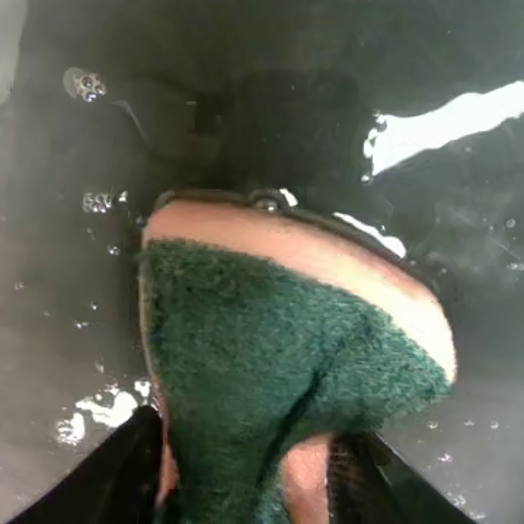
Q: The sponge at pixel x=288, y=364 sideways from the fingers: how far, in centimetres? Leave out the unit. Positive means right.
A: 0.9
